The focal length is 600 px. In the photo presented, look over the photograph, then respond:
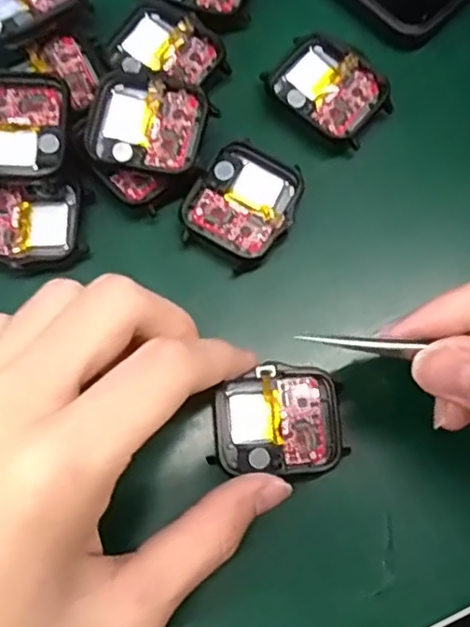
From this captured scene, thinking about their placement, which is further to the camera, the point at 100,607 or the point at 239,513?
the point at 239,513

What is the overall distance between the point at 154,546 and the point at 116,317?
6.9 centimetres

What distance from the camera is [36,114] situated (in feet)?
0.743

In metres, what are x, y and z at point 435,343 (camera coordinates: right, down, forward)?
(0.057, 0.009, 0.171)

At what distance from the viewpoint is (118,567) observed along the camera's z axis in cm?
16.7

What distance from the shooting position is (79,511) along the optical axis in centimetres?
14.7

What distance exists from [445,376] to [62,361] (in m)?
0.106

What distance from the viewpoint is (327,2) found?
0.266 metres

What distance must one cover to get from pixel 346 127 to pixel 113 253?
10.5 cm

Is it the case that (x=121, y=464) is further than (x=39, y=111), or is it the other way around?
(x=39, y=111)

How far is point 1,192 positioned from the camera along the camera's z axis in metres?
0.228

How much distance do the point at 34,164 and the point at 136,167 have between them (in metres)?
0.037

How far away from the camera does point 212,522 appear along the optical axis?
0.183 meters

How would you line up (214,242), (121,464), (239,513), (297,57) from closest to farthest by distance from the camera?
(121,464) → (239,513) → (214,242) → (297,57)

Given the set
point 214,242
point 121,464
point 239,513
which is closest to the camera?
point 121,464

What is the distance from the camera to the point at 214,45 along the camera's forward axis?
248mm

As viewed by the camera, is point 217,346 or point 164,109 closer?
point 217,346

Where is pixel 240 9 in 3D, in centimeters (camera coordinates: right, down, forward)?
(0.2, -12.6, 25.5)

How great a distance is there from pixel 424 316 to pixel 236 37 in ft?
0.496

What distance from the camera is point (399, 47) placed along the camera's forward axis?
0.264 metres

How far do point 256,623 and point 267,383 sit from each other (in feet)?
0.270

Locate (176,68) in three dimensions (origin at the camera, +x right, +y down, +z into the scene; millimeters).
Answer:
(-24, -98, 246)

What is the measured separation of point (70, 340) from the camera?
16.6cm
